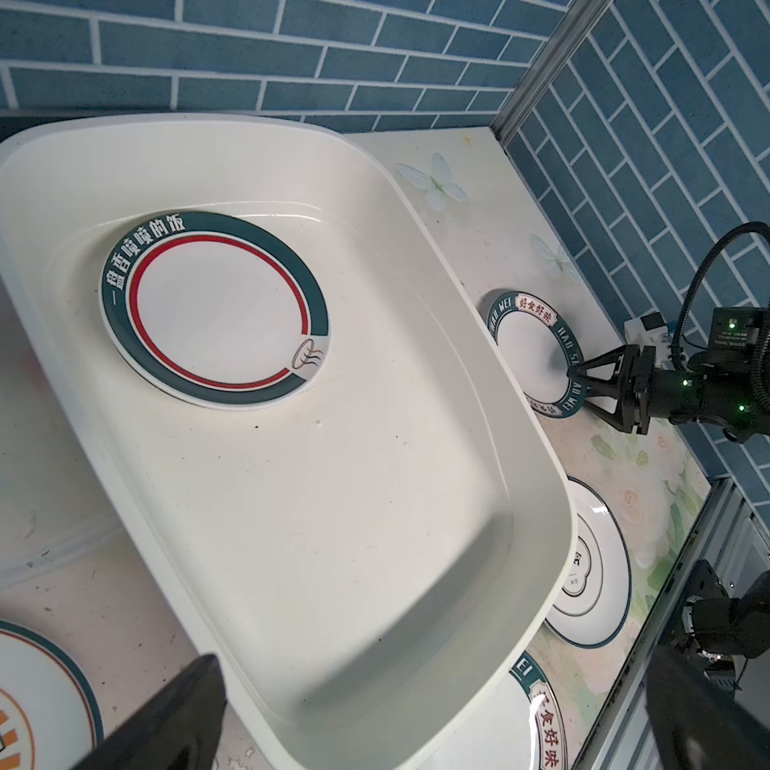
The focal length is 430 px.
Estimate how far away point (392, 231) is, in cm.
45.0
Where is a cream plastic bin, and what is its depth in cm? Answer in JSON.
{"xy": [341, 533], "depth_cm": 37.3}
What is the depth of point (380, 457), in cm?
41.9
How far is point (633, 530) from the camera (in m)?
0.60
